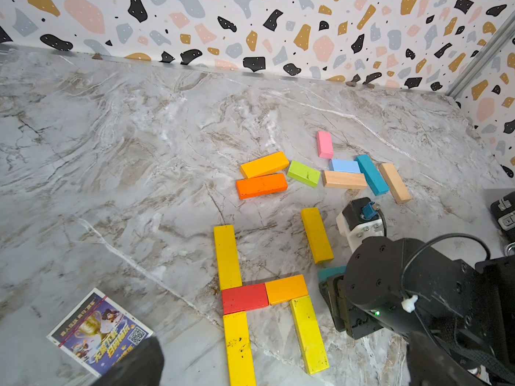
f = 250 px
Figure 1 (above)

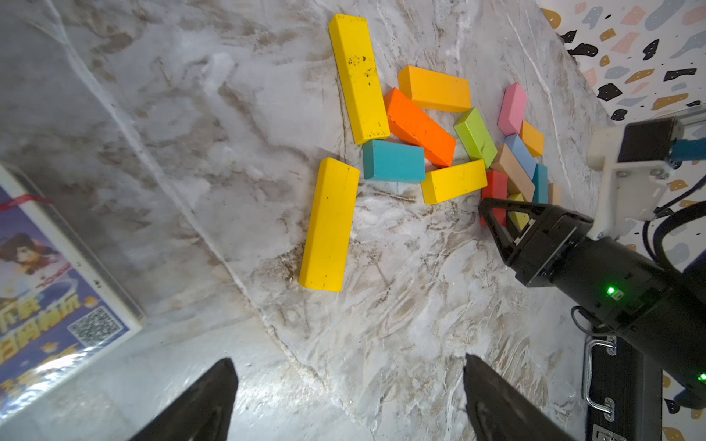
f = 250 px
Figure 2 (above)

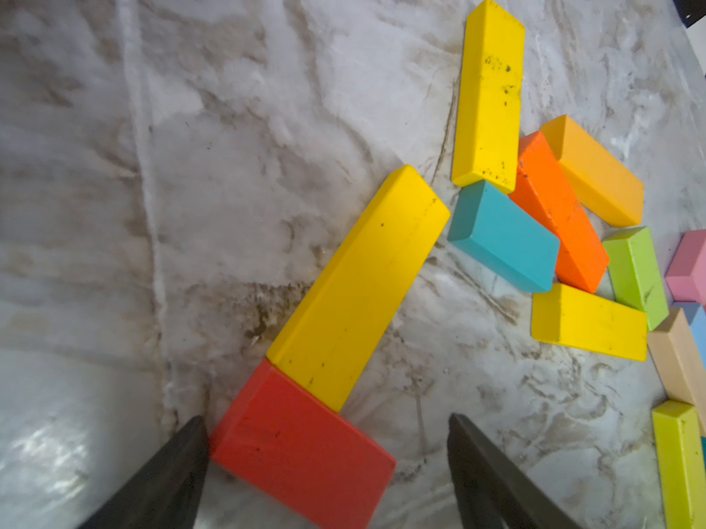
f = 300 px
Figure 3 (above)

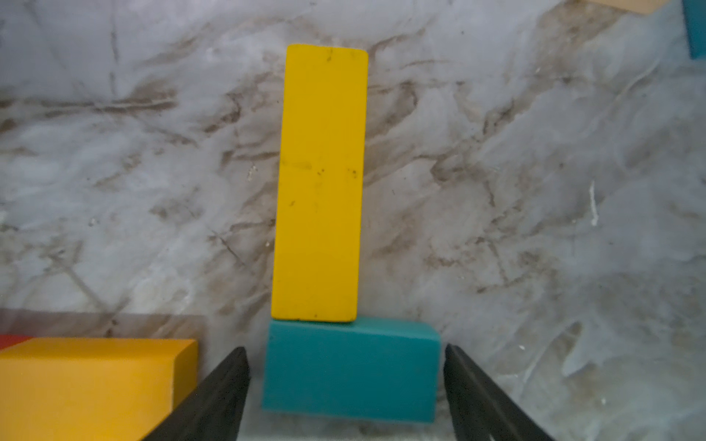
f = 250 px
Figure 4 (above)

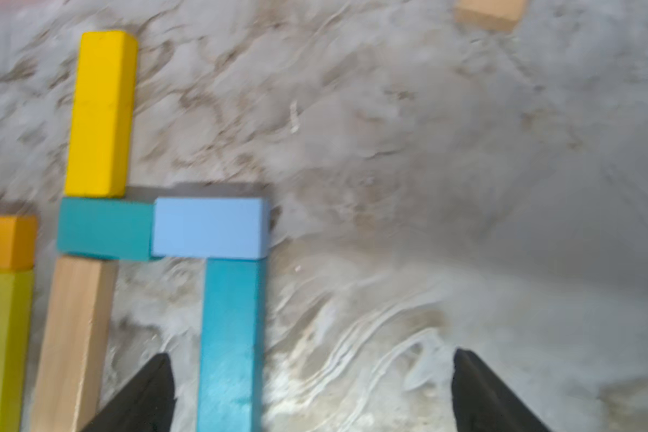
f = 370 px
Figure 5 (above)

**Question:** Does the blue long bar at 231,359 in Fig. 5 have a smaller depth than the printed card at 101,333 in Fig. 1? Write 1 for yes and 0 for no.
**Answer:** 1

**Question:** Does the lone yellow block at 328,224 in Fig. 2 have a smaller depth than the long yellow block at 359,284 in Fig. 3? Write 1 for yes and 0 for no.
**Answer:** 0

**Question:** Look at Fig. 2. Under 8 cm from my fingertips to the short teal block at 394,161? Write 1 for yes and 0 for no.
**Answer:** 0

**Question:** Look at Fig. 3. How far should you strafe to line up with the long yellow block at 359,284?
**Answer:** right by 1.0 cm

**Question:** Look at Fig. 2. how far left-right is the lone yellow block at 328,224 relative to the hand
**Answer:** left by 1.5 cm

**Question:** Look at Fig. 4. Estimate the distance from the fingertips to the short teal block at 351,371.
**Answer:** 1.0 cm

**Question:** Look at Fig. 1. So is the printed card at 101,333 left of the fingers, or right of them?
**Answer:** left

